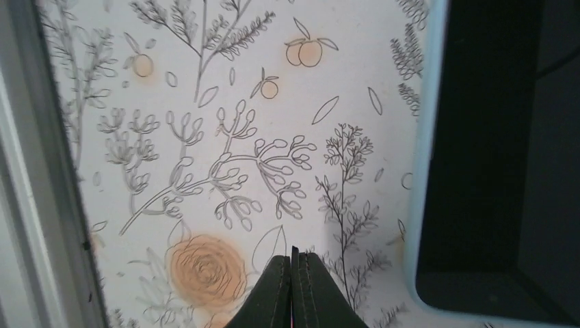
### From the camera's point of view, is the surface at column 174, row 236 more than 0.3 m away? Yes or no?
no

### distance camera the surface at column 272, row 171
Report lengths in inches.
4.8 in

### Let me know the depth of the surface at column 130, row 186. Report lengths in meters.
0.135 m

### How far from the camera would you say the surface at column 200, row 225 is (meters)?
0.132 m

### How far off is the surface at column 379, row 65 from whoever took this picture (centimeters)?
10.5 cm

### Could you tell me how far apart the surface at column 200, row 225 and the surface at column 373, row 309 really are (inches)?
3.3 in

